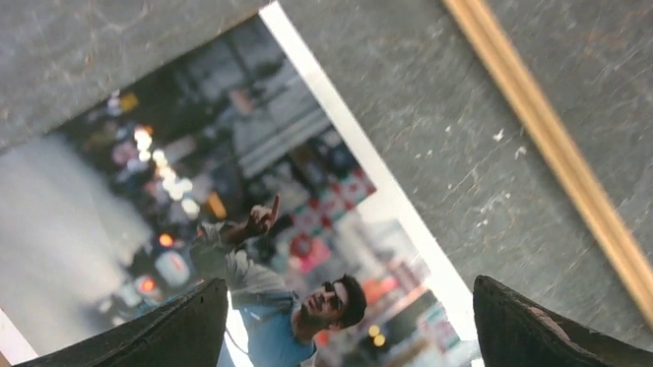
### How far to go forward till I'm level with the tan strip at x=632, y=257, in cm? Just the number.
14.4

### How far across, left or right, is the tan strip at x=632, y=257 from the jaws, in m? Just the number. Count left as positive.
-0.257

